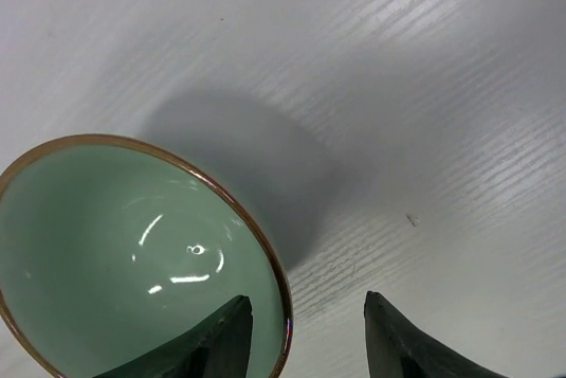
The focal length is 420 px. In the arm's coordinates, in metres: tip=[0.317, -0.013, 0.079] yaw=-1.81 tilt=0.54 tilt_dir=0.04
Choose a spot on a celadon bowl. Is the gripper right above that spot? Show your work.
Celadon bowl: pixel (114, 243)
Where the gripper would land: (330, 250)
Error right in the image ≈ -0.094 m
Error up in the image ≈ 0.009 m
Image right, in the arm's axes = (cos(yaw), sin(yaw)) = (cos(-1.81), sin(-1.81)) = (-0.237, -0.972)
Image up, in the arm's axes = (-sin(yaw), cos(yaw)) = (0.972, -0.237)
Move = error right × image right + error up × image up = -0.094 × (-0.237, -0.972) + 0.009 × (0.972, -0.237) = (0.031, 0.089) m
Target = tip + move = (0.317, -0.013) + (0.031, 0.089) = (0.348, 0.076) m
Distance to move = √(0.031² + 0.089²) = 0.094 m
Lined up (within 0.02 m)? 0.094 ≥ 0.02, so no
